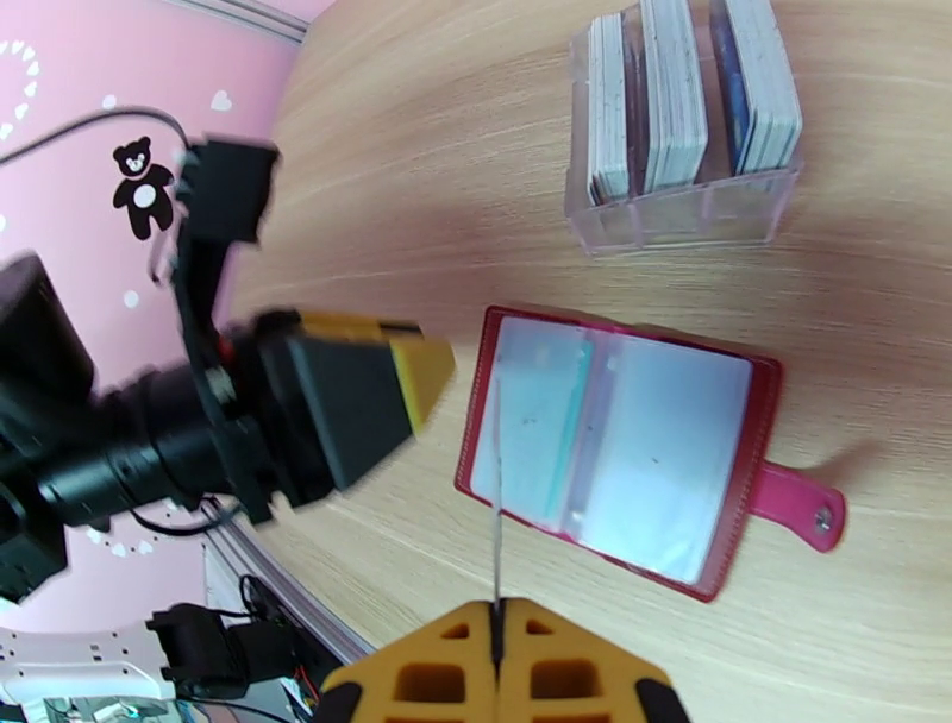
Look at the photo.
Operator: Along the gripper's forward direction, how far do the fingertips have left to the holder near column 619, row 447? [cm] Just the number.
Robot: 12
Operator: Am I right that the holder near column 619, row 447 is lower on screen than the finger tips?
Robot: no
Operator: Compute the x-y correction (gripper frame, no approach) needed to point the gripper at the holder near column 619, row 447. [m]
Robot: 0.05 right, 0.04 down
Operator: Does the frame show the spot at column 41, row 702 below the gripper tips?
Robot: yes
